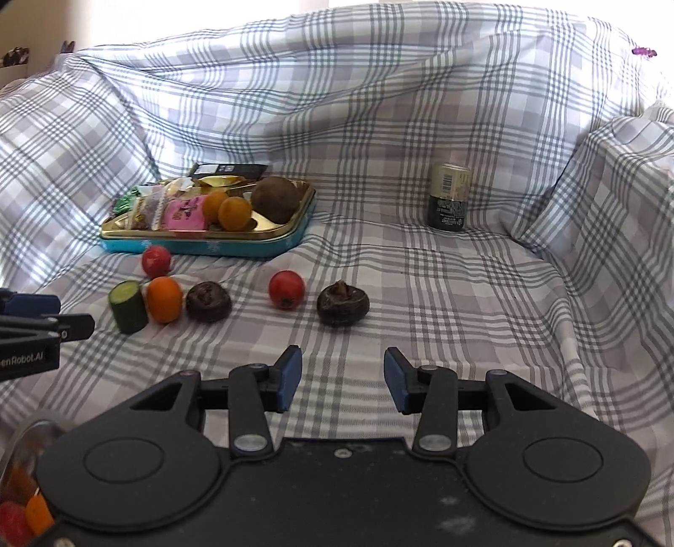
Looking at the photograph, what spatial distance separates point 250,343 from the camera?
238mm

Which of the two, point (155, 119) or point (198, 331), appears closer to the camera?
point (198, 331)

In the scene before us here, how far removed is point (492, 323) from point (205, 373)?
0.247 meters

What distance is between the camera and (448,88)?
35.9cm

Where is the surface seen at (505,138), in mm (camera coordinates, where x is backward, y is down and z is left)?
(-365, -191, -222)

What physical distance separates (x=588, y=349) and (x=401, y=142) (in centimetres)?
36.1

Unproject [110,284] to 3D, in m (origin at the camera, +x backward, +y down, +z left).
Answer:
(-0.281, 0.009, 0.261)

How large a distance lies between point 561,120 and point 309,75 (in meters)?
0.382

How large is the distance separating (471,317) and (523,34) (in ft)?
1.292

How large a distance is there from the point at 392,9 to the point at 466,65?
0.445 feet

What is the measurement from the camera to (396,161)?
441mm

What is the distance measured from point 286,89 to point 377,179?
20.7 cm

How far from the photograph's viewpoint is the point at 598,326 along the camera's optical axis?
250mm

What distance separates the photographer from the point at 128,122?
1.392 feet

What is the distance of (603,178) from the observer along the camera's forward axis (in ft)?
0.868

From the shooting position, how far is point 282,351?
23.4cm

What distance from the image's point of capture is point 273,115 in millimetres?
427

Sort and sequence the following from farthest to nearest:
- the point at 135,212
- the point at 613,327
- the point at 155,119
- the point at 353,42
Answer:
the point at 155,119 → the point at 353,42 → the point at 135,212 → the point at 613,327

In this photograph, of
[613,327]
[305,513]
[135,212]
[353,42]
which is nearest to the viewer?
[305,513]

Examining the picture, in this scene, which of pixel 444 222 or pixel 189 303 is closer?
pixel 189 303

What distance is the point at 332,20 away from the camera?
33.4 centimetres

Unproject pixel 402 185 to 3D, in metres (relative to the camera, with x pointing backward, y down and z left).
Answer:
(-0.457, -0.137, -0.086)

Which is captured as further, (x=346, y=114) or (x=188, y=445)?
(x=346, y=114)
